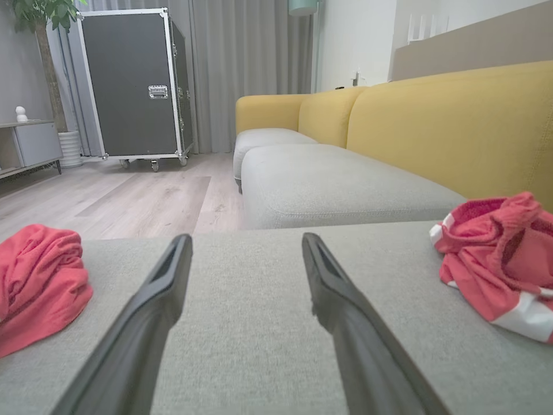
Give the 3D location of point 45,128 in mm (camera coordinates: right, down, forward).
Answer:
(-1985, -688, 2223)

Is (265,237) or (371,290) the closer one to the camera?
(371,290)

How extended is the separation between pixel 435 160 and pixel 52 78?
3284 mm

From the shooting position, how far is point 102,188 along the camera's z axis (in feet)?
6.62

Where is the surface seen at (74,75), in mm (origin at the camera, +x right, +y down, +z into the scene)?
(-2342, -1547, 3047)

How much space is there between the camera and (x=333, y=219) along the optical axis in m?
0.69

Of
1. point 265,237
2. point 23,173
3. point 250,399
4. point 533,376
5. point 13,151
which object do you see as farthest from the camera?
point 23,173

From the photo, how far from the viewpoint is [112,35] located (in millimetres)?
2137

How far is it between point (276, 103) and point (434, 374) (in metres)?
2.82

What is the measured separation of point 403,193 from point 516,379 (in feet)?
1.95

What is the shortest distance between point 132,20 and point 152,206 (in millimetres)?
1587

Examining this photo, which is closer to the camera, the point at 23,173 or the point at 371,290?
the point at 371,290

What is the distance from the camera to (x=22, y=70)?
2386 millimetres

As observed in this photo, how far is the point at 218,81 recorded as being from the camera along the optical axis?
3.41 metres

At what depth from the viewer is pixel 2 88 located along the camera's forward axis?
84.36 inches

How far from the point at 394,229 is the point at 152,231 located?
3.861ft

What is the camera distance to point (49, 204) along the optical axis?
1.68 m

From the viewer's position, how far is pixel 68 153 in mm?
2651

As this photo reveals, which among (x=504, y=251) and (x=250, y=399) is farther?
(x=504, y=251)

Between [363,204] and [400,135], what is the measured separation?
2.053ft

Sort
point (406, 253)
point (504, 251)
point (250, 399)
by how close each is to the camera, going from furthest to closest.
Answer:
point (406, 253)
point (504, 251)
point (250, 399)

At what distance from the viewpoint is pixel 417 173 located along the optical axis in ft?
3.56

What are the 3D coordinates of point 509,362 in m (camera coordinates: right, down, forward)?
(0.186, 0.124, 0.231)
